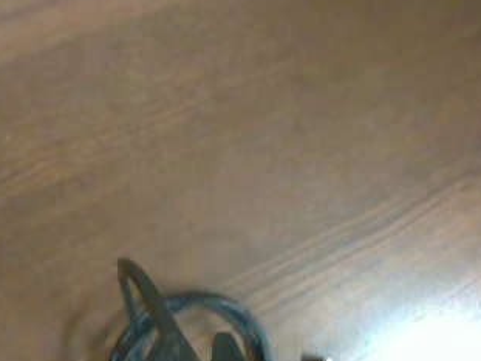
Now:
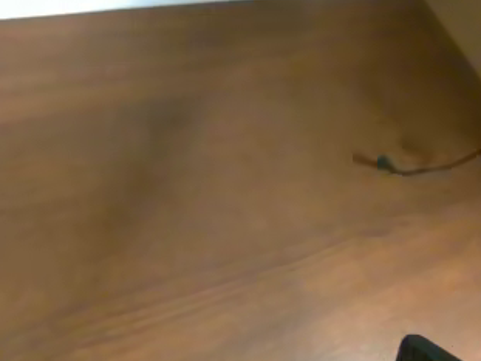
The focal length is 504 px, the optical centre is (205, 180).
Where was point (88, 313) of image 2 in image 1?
[103, 351]
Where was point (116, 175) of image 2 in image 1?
[119, 141]
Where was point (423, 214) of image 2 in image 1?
out of view
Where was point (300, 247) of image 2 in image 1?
[387, 206]
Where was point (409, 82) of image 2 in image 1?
out of view
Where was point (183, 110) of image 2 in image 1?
[204, 25]
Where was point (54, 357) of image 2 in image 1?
out of view
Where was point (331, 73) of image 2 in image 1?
out of view
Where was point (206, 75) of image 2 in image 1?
out of view
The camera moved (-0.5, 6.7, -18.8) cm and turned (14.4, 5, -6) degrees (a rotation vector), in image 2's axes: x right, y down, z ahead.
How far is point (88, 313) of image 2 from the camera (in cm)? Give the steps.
Same point in image 1: (103, 351)
Lens distortion: small
Without the rotation = (103, 351) rotated by (-14.4, -5, 6) degrees = (12, 499)
Shift in y = 499 - 313 = 186 px
Pixels from centre = 499 - 180 = 319 px
Depth = (focal length * move down - pixels from centre * move ahead) / shift = (504 * 6.7 - 319 * (-18.8)) / 186 = (3376.8 - (-5997.2)) / 186 = 9374 / 186 = 50.4 cm
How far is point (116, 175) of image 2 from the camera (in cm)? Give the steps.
Same point in image 1: (119, 141)
Lens distortion: small
Without the rotation = (119, 141) rotated by (-14.4, -5, 6) degrees = (70, 257)
Shift in y = 257 - 175 = 82 px
Pixels from centre = 257 - 180 = 77 px
Depth = (focal length * move down - pixels from centre * move ahead) / shift = (504 * 6.7 - 77 * (-18.8)) / 82 = (3376.8 - (-1447.6)) / 82 = 4824.4 / 82 = 58.8 cm
